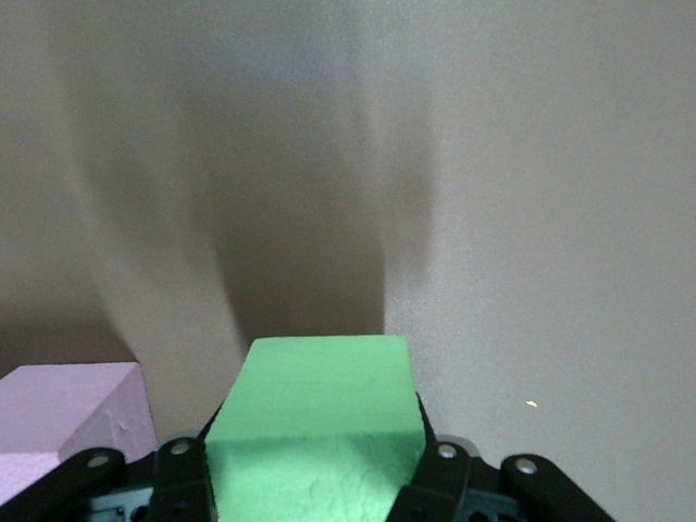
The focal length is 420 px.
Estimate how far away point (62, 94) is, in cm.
16.8
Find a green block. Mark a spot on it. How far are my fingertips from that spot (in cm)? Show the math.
Where the fingertips would meet: at (324, 425), depth ~ 16.4 cm
Green block: at (315, 437), depth ~ 10.9 cm
Ahead = object depth - fingertip depth = 10.9 - 16.4 = -5.5 cm
Right of the fingertips ~ 0.1 cm
Down from the fingertips ~ -1.8 cm
Total distance = sqrt(ahead**2 + right**2 + down**2) = sqrt((-5.5)**2 + 0.1**2 + (-1.8)**2) = 5.8 cm
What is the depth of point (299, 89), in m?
0.167
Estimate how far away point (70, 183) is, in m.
0.179
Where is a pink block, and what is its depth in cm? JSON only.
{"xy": [61, 410], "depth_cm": 17.0}
